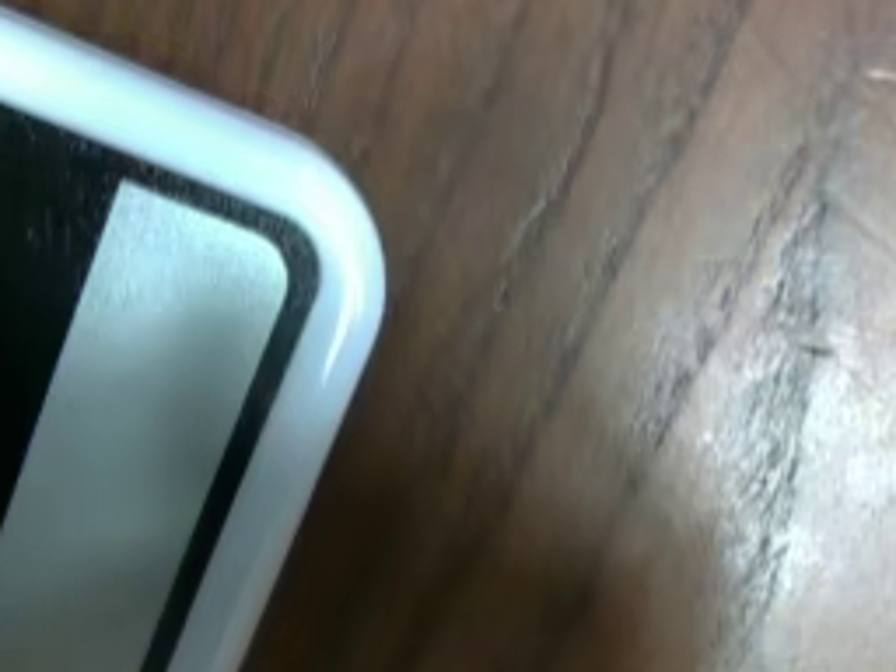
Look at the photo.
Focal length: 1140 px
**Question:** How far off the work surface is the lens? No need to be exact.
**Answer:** 106 mm

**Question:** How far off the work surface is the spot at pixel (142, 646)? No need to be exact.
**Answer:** 15 mm

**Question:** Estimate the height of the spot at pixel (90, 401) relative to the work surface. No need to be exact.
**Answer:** 17 mm

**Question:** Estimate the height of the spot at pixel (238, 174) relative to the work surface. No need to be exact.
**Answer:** 16 mm

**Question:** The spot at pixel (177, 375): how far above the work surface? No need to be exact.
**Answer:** 16 mm

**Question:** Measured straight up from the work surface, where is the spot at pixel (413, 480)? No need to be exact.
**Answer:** 0 mm

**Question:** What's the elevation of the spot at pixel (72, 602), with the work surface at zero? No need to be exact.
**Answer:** 16 mm

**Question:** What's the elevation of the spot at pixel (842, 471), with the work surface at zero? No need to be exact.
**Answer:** 0 mm

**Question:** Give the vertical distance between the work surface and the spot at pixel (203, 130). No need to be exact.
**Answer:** 16 mm

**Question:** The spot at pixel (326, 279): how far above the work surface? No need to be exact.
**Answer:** 15 mm

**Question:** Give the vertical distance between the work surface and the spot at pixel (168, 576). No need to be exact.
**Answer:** 15 mm

